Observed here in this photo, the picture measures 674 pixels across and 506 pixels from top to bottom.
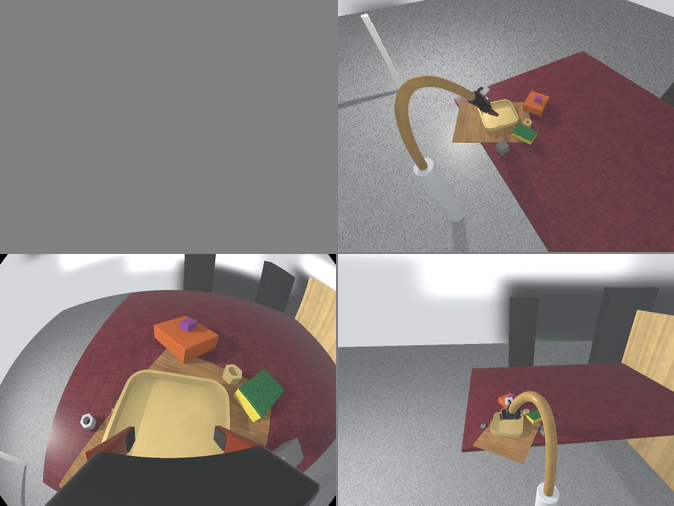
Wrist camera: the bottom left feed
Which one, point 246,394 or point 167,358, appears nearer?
point 246,394

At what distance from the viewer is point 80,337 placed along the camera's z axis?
70.67 inches

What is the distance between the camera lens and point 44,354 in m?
1.622

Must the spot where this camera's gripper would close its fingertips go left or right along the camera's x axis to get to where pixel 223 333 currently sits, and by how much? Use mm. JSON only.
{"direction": "right", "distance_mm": 179}

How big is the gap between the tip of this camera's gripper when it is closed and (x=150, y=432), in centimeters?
7.5

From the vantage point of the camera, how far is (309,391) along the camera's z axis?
0.226 meters

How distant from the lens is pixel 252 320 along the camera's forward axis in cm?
47.8

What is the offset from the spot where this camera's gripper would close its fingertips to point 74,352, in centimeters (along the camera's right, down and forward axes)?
(-144.7, -48.1, 142.0)

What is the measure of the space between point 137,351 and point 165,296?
1.738 ft

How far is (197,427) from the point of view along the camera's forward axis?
0.625 ft

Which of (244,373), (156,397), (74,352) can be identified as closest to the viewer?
(156,397)

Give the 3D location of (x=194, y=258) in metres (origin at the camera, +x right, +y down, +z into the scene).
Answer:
(0.307, -1.406, 0.963)

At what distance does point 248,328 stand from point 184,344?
0.366 meters

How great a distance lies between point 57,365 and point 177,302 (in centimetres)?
192.3

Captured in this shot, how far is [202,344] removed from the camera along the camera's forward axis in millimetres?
271

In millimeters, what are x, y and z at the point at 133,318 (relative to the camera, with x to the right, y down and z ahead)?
(-133, -236, 438)

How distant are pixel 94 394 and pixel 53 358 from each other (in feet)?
7.236

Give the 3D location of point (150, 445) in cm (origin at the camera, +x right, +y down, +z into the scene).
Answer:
(-2.8, 10.0, 17.4)

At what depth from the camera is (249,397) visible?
0.190 m

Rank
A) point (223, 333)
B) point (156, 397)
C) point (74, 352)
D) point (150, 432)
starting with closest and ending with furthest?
point (150, 432) → point (156, 397) → point (223, 333) → point (74, 352)

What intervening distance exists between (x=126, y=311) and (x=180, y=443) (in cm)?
55.7

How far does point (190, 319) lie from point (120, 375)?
21.8 cm

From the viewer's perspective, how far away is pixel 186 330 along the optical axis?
287 mm

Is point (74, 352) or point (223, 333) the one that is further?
point (74, 352)

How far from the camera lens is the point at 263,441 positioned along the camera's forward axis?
16.6cm

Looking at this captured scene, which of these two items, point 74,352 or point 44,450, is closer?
point 44,450

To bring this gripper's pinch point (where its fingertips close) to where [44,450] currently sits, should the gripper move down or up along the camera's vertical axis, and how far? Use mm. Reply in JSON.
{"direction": "down", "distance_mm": 644}
